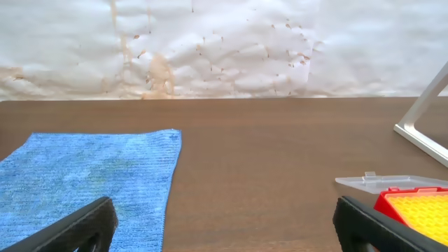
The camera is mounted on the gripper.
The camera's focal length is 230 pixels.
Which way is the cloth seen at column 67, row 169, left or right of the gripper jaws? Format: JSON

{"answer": "left"}

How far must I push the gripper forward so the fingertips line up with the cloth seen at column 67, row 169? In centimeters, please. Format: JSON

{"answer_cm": 20.6}

